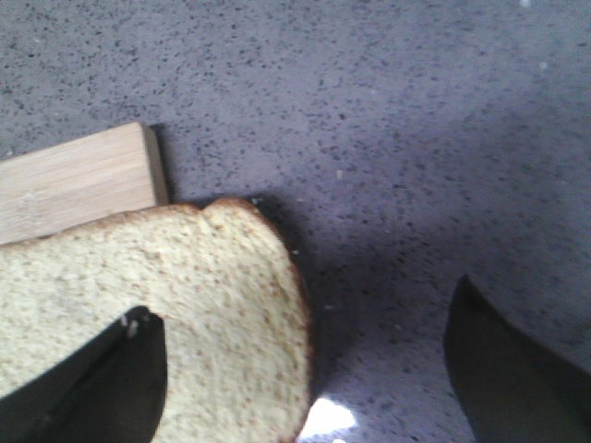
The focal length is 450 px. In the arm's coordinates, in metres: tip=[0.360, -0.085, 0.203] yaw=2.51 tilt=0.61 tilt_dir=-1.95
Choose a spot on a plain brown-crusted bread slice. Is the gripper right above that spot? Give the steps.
Plain brown-crusted bread slice: pixel (212, 268)
Going straight down, the gripper lands at: (337, 327)
Gap right in the image ≈ -0.046 m
Gap up in the image ≈ 0.024 m
Image right, in the arm's axes = (cos(yaw), sin(yaw)) = (cos(2.51), sin(2.51)) = (-0.807, 0.590)
Image up, in the arm's axes = (-sin(yaw), cos(yaw)) = (-0.590, -0.807)
Move = gap right · image right + gap up · image up = -0.046 · (-0.807, 0.590) + 0.024 · (-0.590, -0.807) = (0.023, -0.047) m
Goal = tip + move = (0.360, -0.085) + (0.023, -0.047) = (0.383, -0.132) m
Length of the move = √(0.023² + (-0.047)²) = 0.052 m
Lined up (within 0.02 m)? 0.052 ≥ 0.02, so no
